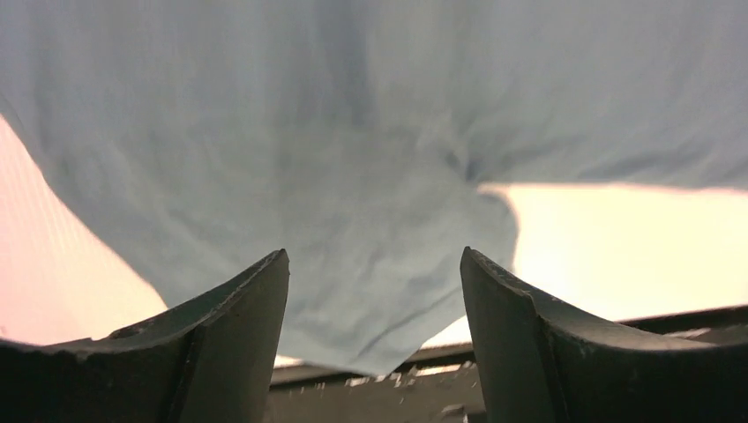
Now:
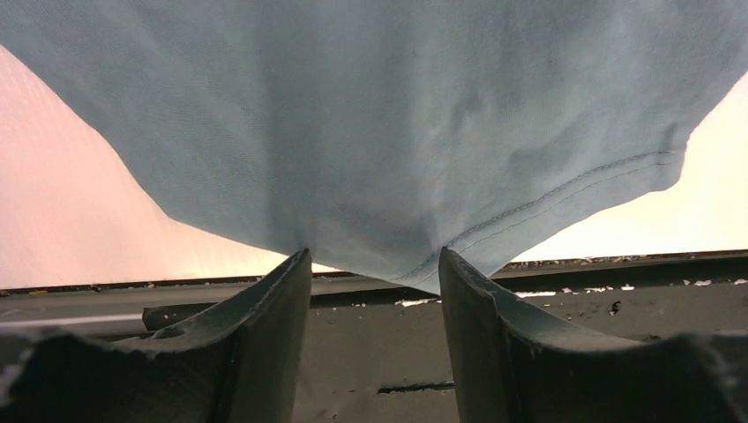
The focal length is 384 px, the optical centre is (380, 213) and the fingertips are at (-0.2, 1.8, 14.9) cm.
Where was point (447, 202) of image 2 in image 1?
[372, 312]
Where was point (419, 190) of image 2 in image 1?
[353, 306]
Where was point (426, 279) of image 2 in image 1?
[364, 365]
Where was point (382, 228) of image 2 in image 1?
[331, 331]
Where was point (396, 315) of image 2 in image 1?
[346, 393]
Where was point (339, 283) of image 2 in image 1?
[305, 371]
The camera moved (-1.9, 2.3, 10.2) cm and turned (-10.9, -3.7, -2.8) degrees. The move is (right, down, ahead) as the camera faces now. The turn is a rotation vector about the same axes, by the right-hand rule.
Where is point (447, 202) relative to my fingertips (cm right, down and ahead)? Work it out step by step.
Same point in image 1: (372, 312)
Lens distortion: small
Corrected for the turn = (372, 312) rotated by (10.9, 3.7, 2.8) degrees = (394, 237)
Disparity in x = 394 - 447 = -53 px
Pixels from centre = 394 - 380 = 14 px
Depth = (focal length · move right - pixels from centre · move ahead) / disparity = (384 · (-1.9) - 14 · 10.2) / (-53) = (-729.6 - 142.8) / (-53) = -872.4 / (-53) = 16.5 cm
Right of the camera = (x - centre x) · depth / focal length = (447 - 380) · 16.5 / 384 = 2.9 cm
Down from the camera = (y - centre y) · depth / focal length = (202 - 213) · 16.5 / 384 = -0.5 cm
Offset = (right, down, depth) - fingertips = (2.9, -0.5, 16.5) - (-0.2, 1.8, 14.9) = (3.1, -2.3, 1.6) cm
Between the fingers? no
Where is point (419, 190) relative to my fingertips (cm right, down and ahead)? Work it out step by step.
Same point in image 1: (353, 306)
Lens distortion: small
Corrected for the turn = (353, 306) rotated by (10.9, 3.7, 2.8) degrees = (376, 230)
Disparity in x = 376 - 419 = -43 px
Pixels from centre = 376 - 380 = -4 px
Depth = (focal length · move right - pixels from centre · move ahead) / disparity = (384 · (-1.9) - (-4) · 10.2) / (-43) = (-729.6 - (-40.8)) / (-43) = -688.8 / (-43) = 16.0 cm
Right of the camera = (x - centre x) · depth / focal length = (419 - 380) · 16.0 / 384 = 1.6 cm
Down from the camera = (y - centre y) · depth / focal length = (190 - 213) · 16.0 / 384 = -1.0 cm
Offset = (right, down, depth) - fingertips = (1.6, -1.0, 16.0) - (-0.2, 1.8, 14.9) = (1.8, -2.8, 1.1) cm
Between the fingers? no
